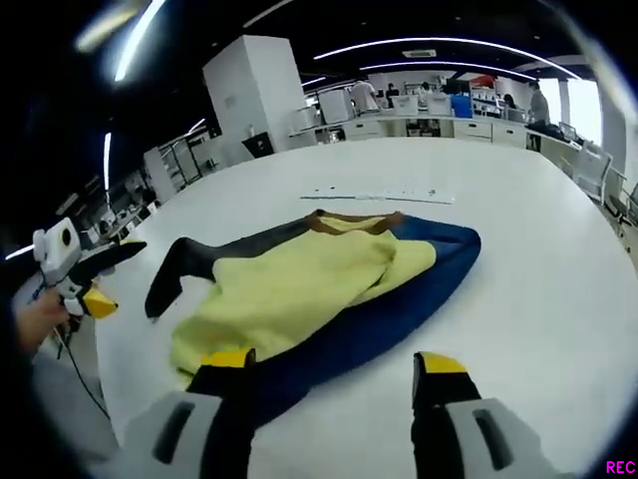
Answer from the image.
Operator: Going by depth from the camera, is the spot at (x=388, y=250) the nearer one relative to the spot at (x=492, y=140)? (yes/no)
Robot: yes
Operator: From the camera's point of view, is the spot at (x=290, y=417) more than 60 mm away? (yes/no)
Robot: yes
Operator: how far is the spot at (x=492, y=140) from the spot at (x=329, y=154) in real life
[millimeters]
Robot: 1810 mm
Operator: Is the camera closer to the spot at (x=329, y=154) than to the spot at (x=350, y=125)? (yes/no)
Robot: yes
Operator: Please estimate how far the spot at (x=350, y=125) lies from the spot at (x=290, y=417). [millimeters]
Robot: 2388 mm
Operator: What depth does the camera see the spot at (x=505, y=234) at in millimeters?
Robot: 210 mm
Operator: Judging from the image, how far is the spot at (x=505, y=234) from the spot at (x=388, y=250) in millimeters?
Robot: 185 mm
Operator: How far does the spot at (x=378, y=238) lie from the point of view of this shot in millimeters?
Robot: 251 mm
